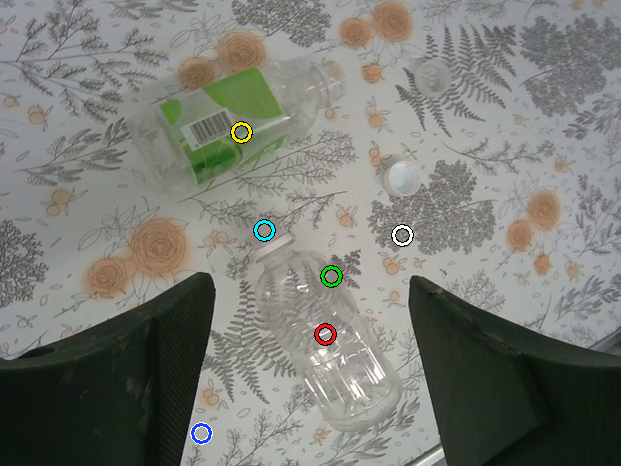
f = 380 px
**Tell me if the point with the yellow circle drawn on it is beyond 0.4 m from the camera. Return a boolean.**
false

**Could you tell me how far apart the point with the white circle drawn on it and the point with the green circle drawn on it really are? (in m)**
0.076

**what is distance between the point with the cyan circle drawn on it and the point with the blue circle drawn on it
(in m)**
0.164

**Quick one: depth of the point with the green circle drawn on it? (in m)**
0.323

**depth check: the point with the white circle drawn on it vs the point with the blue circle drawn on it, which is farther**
point with the white circle drawn on it

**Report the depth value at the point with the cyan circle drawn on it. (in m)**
0.282

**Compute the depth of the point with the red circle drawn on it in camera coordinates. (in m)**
0.318

